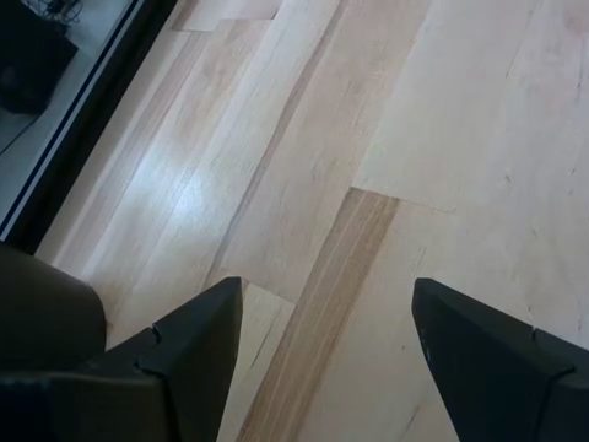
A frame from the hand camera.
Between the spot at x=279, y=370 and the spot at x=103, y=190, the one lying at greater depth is the spot at x=103, y=190.
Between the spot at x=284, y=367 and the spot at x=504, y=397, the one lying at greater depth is the spot at x=284, y=367.
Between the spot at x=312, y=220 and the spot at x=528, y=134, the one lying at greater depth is the spot at x=312, y=220.
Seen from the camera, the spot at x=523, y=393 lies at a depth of 6.4 cm.
